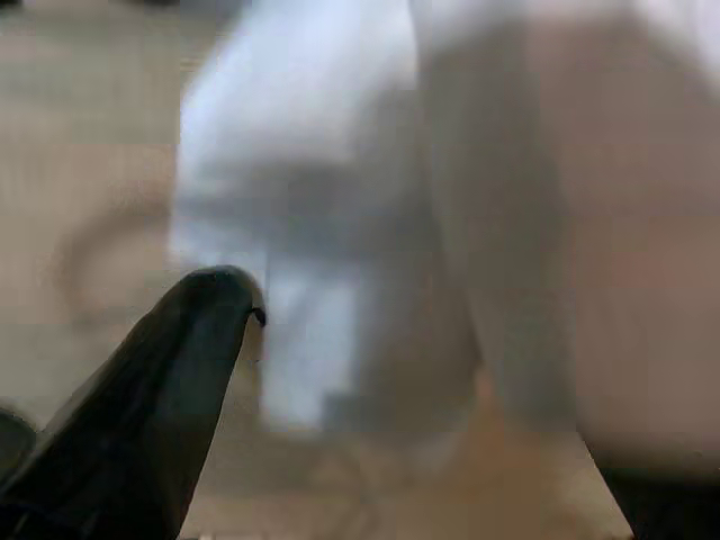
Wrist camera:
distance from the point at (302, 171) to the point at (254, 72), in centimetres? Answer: 2 centimetres.
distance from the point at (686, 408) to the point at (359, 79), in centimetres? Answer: 9 centimetres.
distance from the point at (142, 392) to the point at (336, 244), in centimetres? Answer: 4 centimetres.
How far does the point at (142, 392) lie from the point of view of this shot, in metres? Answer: 0.06 metres.
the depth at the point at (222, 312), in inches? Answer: 3 inches.
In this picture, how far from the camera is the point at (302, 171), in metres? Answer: 0.09 metres.
